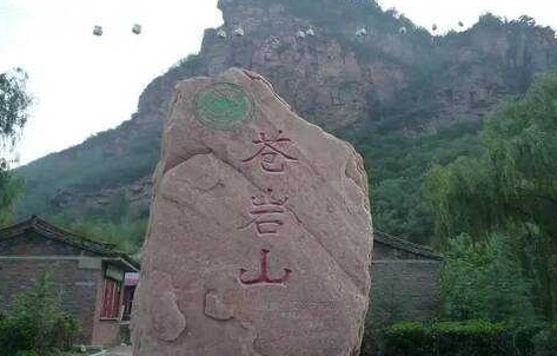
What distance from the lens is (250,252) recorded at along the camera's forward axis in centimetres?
540

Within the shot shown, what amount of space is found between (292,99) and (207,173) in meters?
52.9

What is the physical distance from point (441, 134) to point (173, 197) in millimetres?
44229

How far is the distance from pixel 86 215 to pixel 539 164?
42007mm

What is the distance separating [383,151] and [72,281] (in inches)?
1342

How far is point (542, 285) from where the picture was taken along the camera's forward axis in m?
11.0

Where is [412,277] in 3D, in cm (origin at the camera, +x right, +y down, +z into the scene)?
(337, 250, 1477)

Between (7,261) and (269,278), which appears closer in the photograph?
(269,278)

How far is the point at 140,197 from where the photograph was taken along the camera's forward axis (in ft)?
163

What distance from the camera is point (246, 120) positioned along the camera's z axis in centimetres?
580

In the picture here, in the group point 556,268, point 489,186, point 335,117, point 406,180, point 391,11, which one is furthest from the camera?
point 391,11

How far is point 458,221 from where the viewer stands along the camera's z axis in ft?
43.2

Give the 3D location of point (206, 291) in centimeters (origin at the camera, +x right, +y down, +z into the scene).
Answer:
(-63, 100, 527)

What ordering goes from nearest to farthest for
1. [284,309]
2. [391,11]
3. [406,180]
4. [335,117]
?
[284,309]
[406,180]
[335,117]
[391,11]

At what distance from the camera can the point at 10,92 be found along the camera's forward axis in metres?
16.3

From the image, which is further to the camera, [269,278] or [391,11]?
[391,11]

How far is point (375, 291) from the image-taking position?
14.3 meters

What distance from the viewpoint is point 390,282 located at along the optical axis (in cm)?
1446

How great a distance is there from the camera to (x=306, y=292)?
5.29 meters

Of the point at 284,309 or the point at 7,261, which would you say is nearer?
the point at 284,309

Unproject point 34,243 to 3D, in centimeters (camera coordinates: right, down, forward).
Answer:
(-554, 149, 1377)

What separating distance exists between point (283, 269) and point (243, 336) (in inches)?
26.8

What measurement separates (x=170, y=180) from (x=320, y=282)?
1683 millimetres
